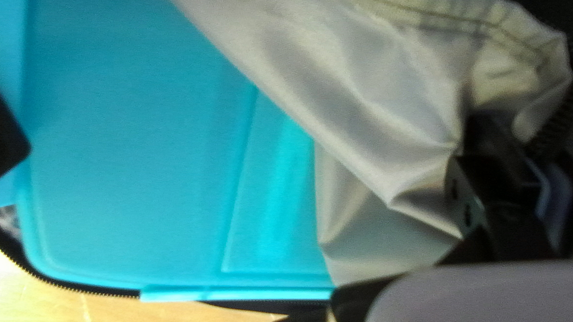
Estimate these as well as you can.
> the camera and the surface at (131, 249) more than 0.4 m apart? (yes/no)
No
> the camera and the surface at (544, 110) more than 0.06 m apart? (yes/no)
Yes
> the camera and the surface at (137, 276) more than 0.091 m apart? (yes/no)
Yes
